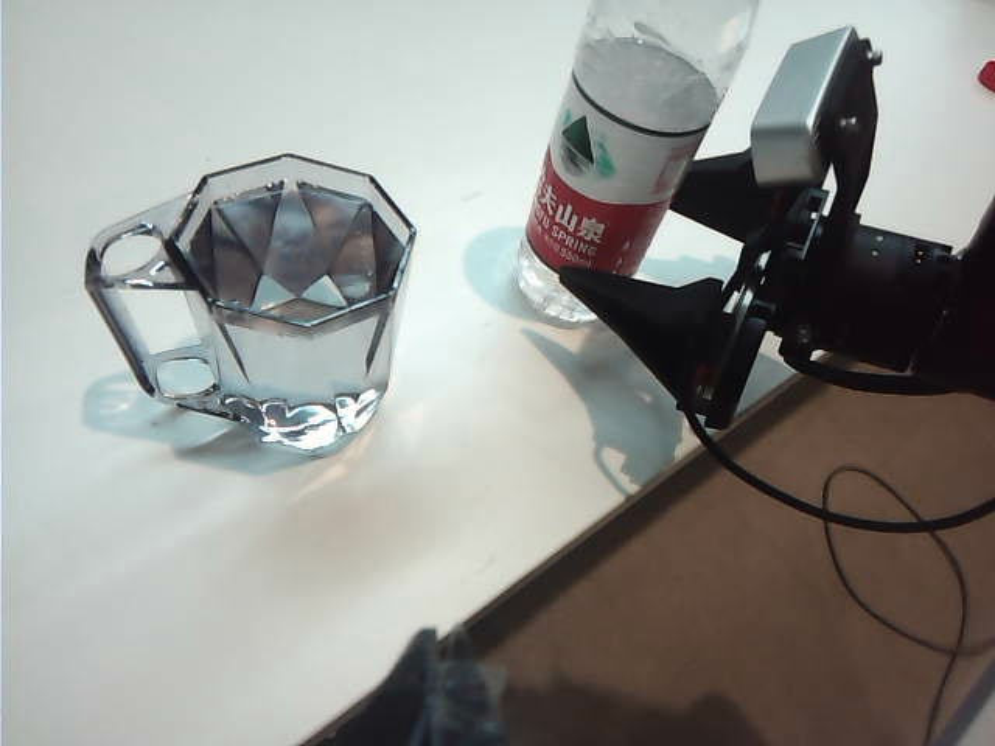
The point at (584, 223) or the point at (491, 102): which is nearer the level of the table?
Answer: The point at (491, 102)
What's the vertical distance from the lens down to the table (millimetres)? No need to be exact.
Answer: 285 mm
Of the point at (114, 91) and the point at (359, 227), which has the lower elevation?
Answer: The point at (114, 91)
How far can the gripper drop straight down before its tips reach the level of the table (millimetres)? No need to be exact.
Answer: 185 mm
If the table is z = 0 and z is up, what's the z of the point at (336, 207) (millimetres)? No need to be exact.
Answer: 89 mm
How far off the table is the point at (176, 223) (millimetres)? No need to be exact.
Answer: 100 mm
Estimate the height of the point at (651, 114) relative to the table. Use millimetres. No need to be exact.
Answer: 132 mm
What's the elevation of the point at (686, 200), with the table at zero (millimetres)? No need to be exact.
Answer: 53 mm
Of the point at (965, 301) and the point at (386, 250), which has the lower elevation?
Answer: The point at (386, 250)
